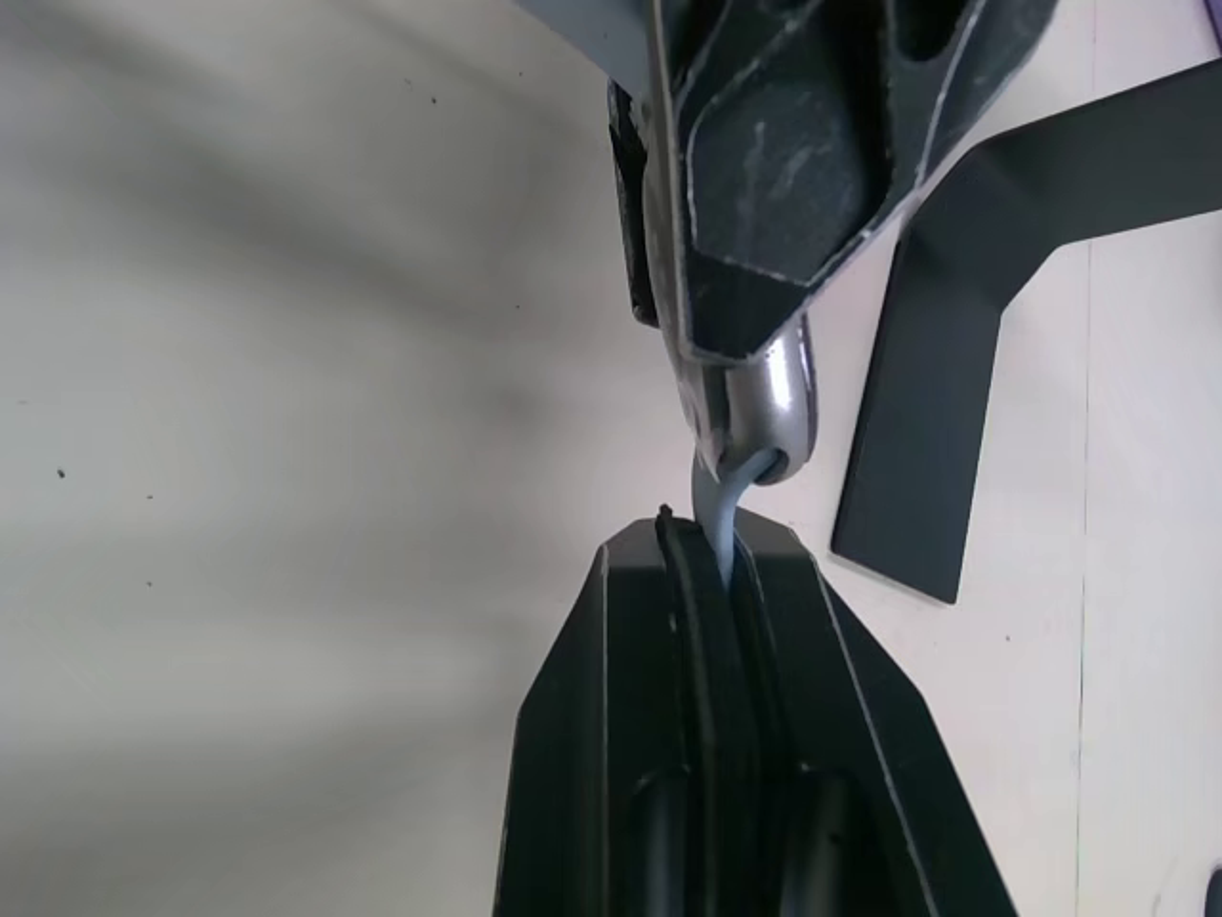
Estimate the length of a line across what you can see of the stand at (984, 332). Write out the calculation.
Actual size ≈ 13.0 cm
Edges: (838, 548), (1157, 81)
Size in pixels = √((1157 - 838)² + (548 - 81)²) = 566 px
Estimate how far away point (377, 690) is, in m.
0.116
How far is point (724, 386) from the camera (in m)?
0.064
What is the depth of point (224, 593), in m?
0.106
